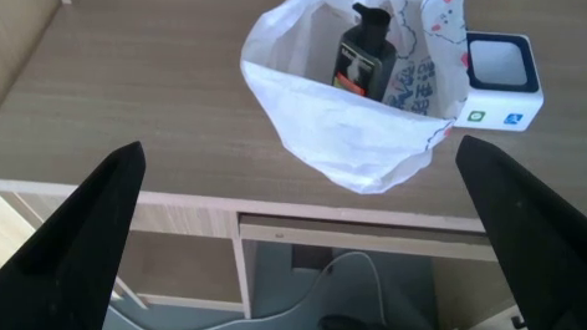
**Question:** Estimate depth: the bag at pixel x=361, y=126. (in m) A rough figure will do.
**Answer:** 0.42

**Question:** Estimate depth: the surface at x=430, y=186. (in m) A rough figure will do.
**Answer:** 0.49

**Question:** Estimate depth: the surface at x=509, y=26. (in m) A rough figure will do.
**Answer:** 0.67

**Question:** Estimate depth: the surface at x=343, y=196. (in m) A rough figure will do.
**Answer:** 0.47

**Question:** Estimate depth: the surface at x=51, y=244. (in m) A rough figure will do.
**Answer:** 0.08

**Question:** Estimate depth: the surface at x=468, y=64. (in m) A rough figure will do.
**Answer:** 0.52

